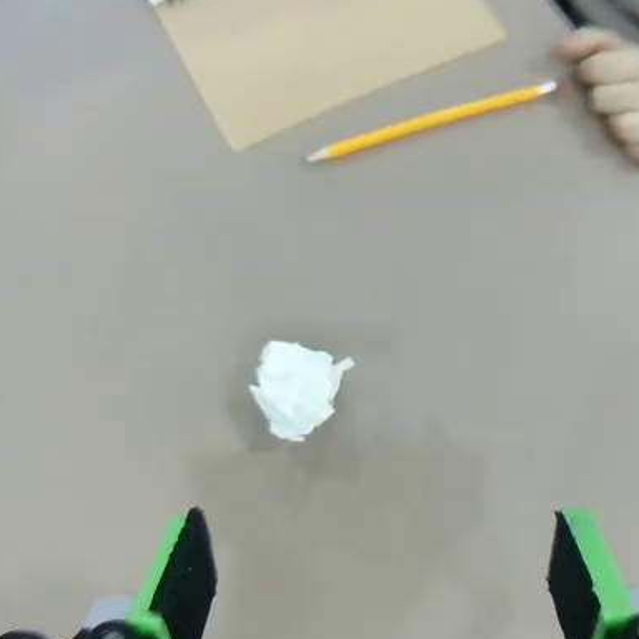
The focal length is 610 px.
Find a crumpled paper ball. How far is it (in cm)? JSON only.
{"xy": [298, 388], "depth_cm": 30.5}
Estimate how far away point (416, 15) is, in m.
0.377
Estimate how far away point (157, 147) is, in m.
0.341
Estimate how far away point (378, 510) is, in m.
0.334
